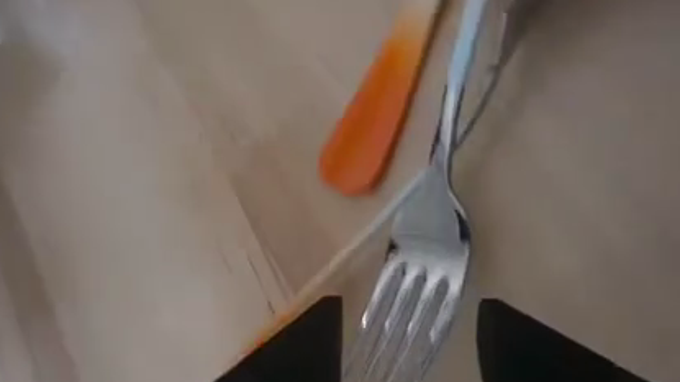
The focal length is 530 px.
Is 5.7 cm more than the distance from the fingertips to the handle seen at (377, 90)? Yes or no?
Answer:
no
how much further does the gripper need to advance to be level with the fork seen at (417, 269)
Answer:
0.030 m
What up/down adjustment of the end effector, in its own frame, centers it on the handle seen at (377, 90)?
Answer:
up by 0.042 m
